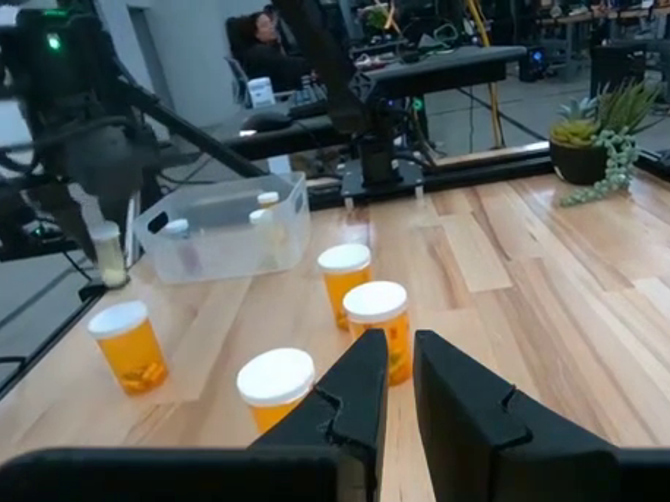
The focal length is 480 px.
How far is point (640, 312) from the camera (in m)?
0.39
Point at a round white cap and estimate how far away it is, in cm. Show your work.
Pixel: (344, 258)
Endpoints: (317, 262), (371, 254)
Apparent span = √((371 − 317)² + (262 − 254)²) = 55 px
True span ≈ 4.7 cm
Distance = focal length × true span ÷ apparent span = 480 × 4.7 ÷ 55 = 41.0 cm
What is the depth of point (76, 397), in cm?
40.8
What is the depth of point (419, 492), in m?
0.27
